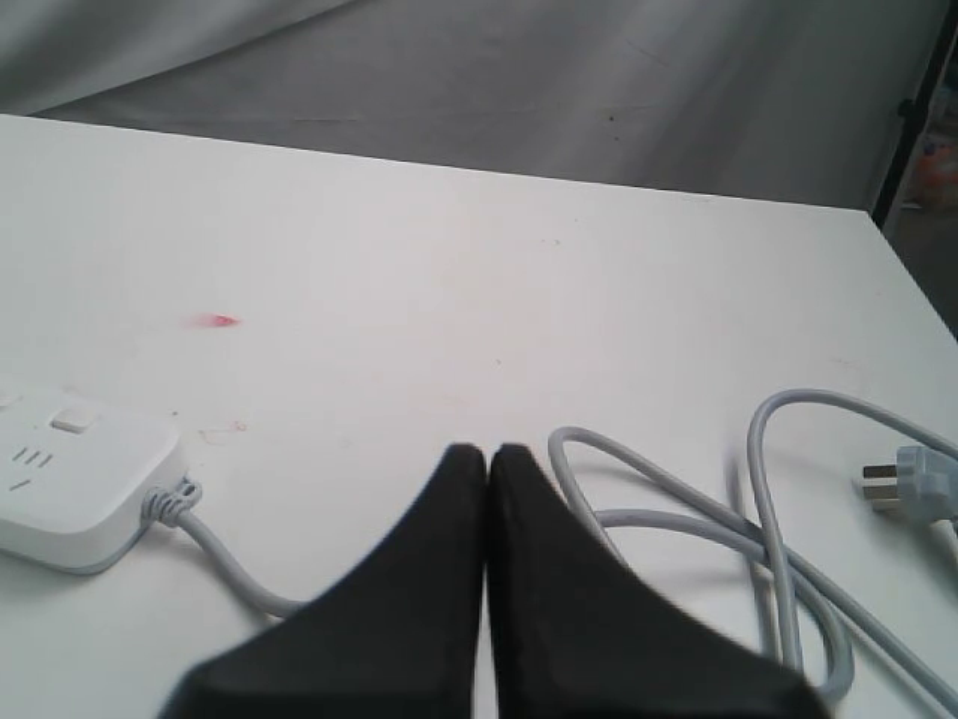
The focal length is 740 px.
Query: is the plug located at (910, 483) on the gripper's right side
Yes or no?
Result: Yes.
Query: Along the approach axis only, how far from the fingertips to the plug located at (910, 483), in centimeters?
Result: Approximately 20.1 cm.
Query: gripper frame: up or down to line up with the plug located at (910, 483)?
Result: Down.
